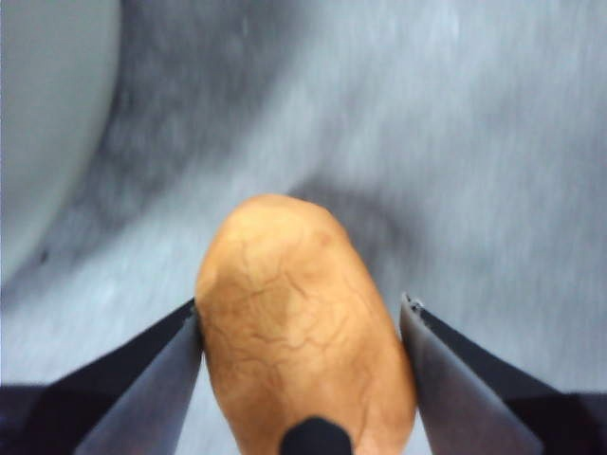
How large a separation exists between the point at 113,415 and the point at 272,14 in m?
0.155

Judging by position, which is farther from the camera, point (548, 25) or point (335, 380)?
point (548, 25)

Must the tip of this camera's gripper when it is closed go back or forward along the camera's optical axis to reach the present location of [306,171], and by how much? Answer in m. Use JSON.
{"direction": "forward", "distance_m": 0.034}

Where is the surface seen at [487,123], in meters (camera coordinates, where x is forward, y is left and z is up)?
(0.164, -0.067, 0.039)

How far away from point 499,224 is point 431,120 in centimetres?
4.7

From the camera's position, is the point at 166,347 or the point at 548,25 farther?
the point at 548,25

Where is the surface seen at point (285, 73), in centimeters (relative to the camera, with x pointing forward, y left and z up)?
(17.1, 1.0, 6.1)

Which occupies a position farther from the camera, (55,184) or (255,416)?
(55,184)

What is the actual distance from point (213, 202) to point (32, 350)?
0.095 m

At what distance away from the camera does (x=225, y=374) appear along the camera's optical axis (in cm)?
10.0

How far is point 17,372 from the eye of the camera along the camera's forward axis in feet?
0.567

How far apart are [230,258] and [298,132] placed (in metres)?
0.078

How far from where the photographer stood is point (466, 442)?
0.303ft

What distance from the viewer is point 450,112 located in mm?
165

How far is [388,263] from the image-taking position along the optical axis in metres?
0.163

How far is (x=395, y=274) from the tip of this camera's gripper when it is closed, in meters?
0.044

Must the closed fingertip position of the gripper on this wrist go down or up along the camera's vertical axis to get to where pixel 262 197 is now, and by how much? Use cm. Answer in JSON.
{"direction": "up", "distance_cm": 3.4}

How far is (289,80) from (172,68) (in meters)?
0.048

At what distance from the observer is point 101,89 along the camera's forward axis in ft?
0.454

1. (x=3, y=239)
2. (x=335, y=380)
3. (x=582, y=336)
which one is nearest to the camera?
(x=335, y=380)

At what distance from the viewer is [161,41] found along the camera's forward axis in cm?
17.6

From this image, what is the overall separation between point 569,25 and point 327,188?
0.367ft

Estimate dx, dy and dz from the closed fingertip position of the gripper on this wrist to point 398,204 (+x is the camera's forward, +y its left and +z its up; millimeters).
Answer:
(31, -34, 34)

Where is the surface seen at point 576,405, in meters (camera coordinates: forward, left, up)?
(0.062, -0.038, -0.026)

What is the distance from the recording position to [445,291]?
16.1 cm

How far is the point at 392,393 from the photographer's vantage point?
0.322 feet

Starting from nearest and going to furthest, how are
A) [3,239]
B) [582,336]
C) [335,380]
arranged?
[335,380] → [3,239] → [582,336]
